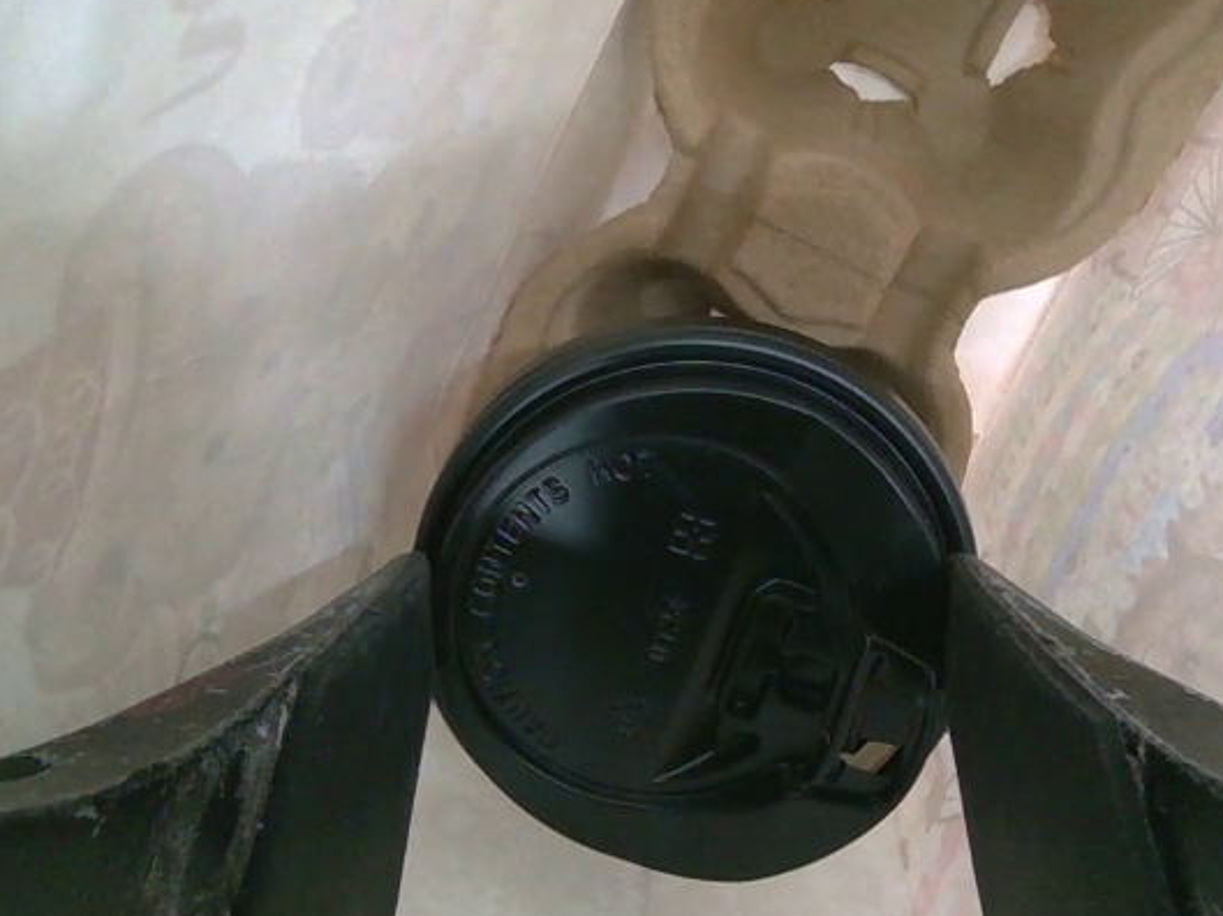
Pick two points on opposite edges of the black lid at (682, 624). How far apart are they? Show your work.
Real size ~ 8.2 cm
Edge pixels: (645, 866), (728, 325)
Size in the image = sqrt((728 - 645)**2 + (866 - 325)**2) = 547 px
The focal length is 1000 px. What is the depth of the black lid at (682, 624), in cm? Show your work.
Depth = focal length * real size / size in the image = 1000 * 8.2 / 547 = 15.0 cm
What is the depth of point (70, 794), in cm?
6.4
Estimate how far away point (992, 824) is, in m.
0.119
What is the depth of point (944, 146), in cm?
19.3
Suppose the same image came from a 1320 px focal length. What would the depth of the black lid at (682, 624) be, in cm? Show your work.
Depth = focal length * real size / size in the image = 1320 * 8.2 / 547 = 19.8 cm
